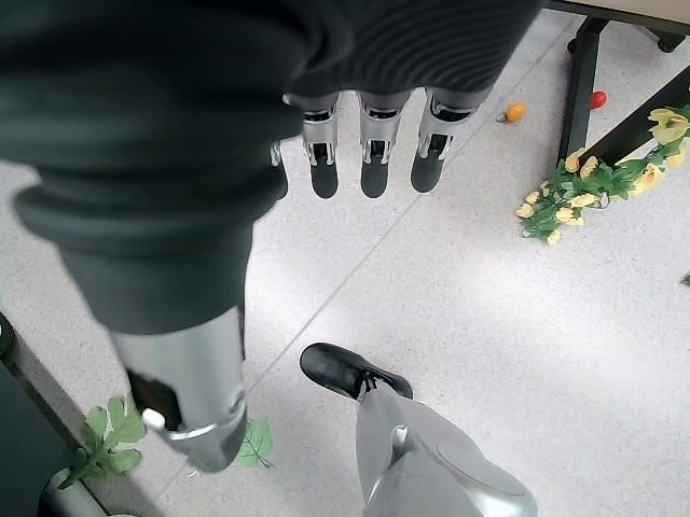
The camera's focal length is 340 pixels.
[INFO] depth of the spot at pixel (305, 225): 63 cm.
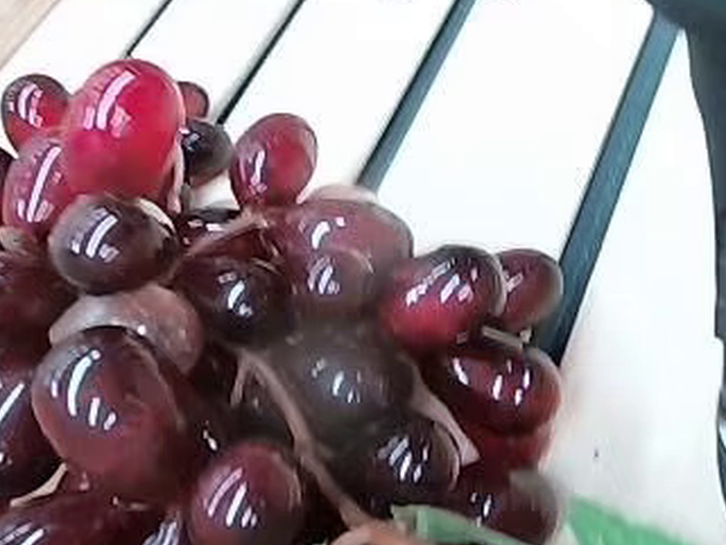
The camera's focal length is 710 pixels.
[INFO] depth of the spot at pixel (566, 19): 23 cm.
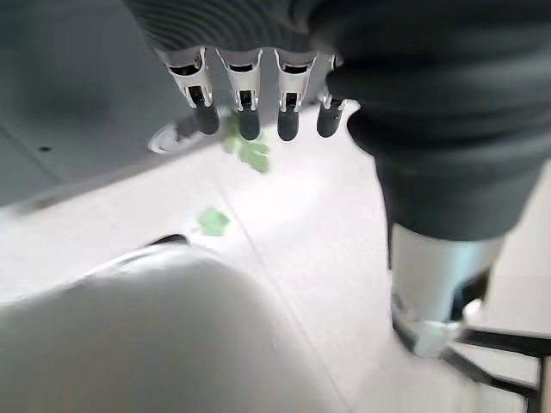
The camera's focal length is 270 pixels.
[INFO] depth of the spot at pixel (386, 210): 9 cm.
